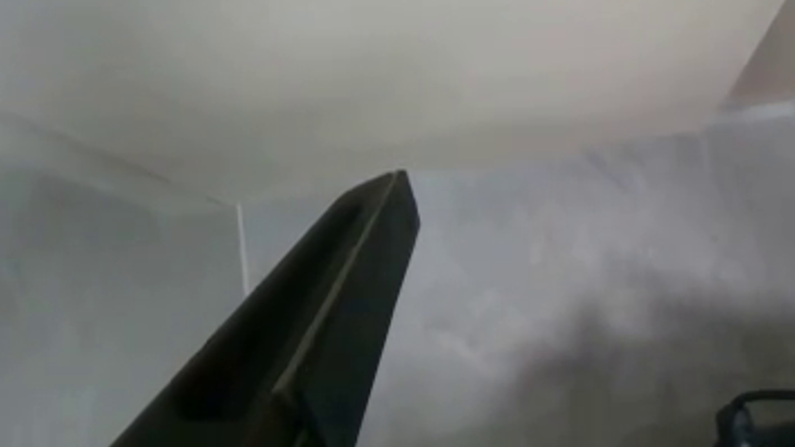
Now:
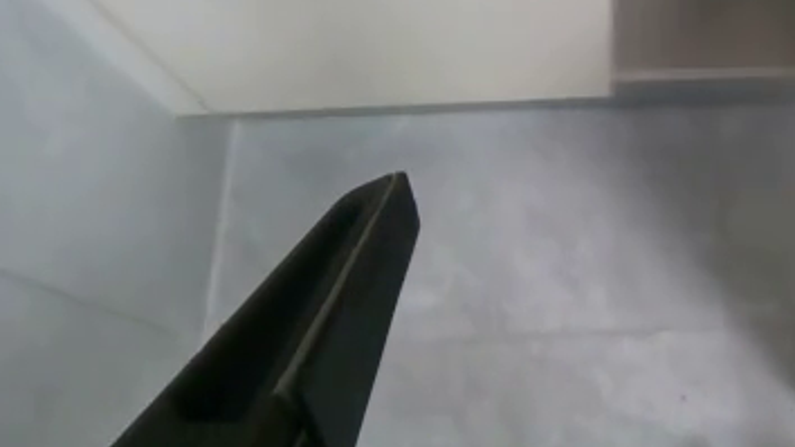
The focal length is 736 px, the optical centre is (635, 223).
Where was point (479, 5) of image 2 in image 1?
[581, 94]
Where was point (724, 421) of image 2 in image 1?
out of view
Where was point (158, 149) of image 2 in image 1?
[167, 286]
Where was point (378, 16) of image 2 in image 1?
[450, 124]
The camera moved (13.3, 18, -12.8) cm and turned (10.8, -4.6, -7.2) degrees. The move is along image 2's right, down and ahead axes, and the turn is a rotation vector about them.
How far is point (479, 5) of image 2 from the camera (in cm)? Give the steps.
Same point in image 1: (581, 94)
Lens distortion: small
Corrected for the turn = (581, 94) rotated by (-10.8, 4.6, 7.2) degrees = (648, 232)
Disparity in y = 232 - 5 = 227 px
Pixels from centre = 232 - 223 = 9 px
Depth = (focal length · move down - pixels from centre · move ahead) / disparity = (736 · 18 - 9 · (-12.8)) / 227 = (13248 - (-115.2)) / 227 = 13363.2 / 227 = 58.9 cm
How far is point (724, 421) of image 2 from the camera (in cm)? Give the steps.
Same point in image 1: out of view, so can't triangulate
Depth ≈ 75.0 cm
